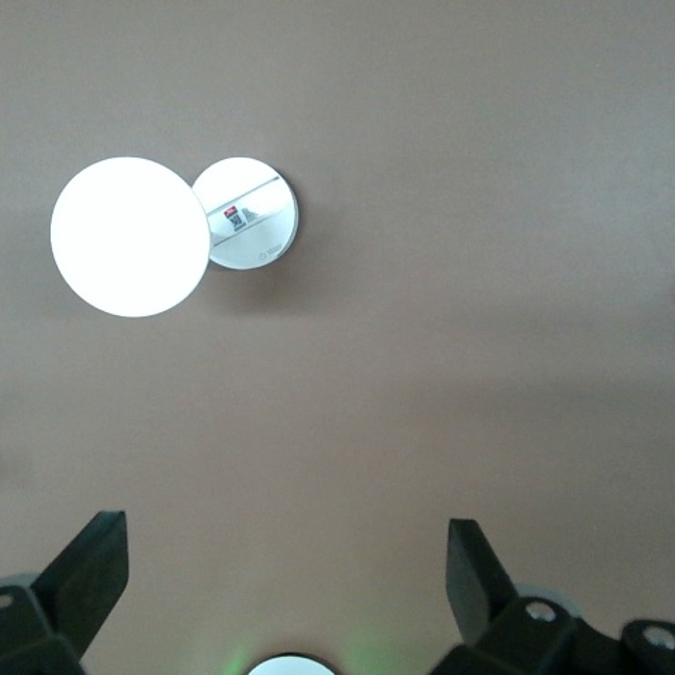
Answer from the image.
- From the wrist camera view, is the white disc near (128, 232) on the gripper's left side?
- yep
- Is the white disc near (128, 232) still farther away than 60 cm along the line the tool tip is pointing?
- nope
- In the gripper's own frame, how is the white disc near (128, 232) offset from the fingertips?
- 13.4 cm to the left, then 12.3 cm up, then 25.0 cm forward
